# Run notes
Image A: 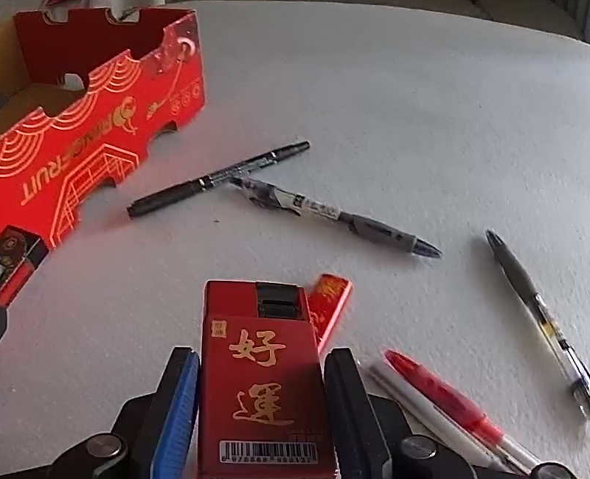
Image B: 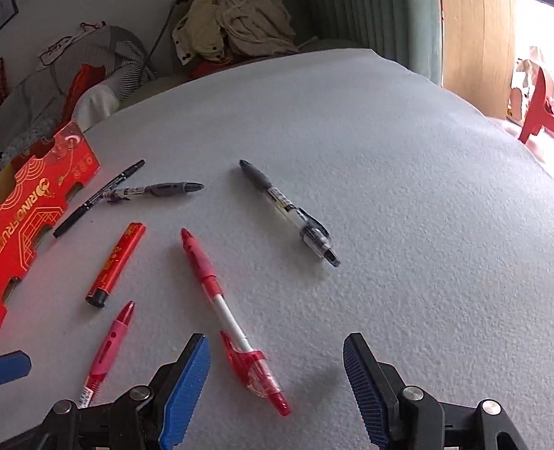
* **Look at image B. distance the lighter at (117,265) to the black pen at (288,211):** 13.2 cm
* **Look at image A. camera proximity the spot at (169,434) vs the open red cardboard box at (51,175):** the spot at (169,434)
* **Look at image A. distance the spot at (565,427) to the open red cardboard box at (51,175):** 31.0 cm
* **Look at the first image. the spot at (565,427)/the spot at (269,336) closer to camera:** the spot at (269,336)
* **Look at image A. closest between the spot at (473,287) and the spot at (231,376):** the spot at (231,376)
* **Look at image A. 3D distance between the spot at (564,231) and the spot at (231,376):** 26.5 cm
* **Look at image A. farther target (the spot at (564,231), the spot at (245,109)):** the spot at (245,109)
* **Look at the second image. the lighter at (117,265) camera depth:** 18.3 cm
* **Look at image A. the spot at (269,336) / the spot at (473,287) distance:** 15.9 cm
